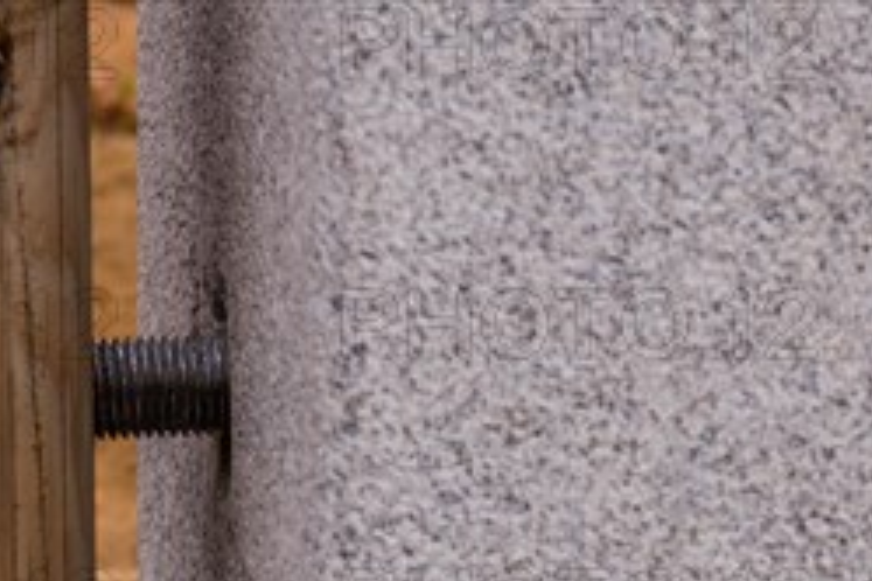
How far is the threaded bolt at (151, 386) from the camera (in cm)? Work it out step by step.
Endpoints: (90, 386), (229, 386)
True size ≈ 9.5 cm
Apparent size = 229 - 90 = 139 px
Focal length ≈ 6050 px
Distance = focal length * true size / apparent size = 6050 * 9.5 / 139 = 413.5 cm
